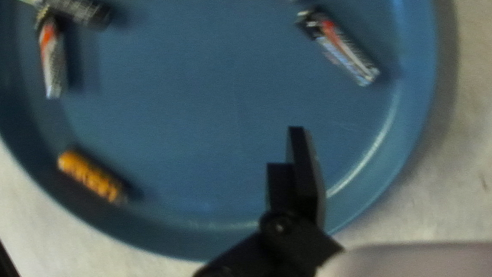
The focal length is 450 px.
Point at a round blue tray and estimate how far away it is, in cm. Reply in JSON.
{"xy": [203, 73], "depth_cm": 26.2}
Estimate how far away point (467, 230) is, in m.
0.28
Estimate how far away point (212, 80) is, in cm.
26.3
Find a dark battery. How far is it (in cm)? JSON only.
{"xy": [74, 7], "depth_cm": 24.2}
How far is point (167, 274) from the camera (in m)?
0.33
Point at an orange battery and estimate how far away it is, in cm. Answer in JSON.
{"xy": [89, 174], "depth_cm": 28.5}
